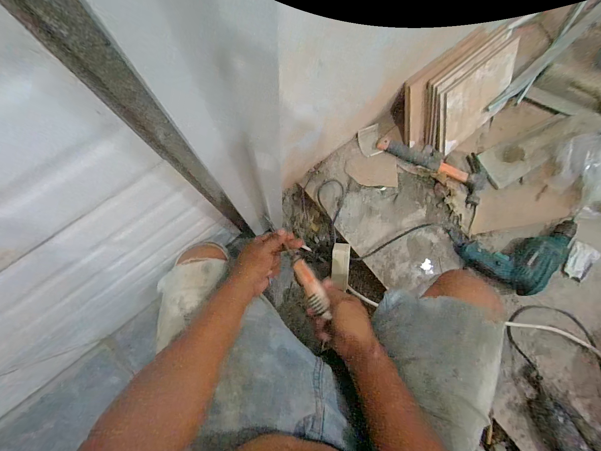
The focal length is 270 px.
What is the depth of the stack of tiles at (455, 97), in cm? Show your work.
Edges: (403, 134), (520, 37)
Physical size ≈ 38.3 cm
Apparent size = √((520 - 403)² + (134 - 37)²) = 152 px
Distance = focal length × physical size / apparent size = 270 × 38.3 / 152 = 68.0 cm
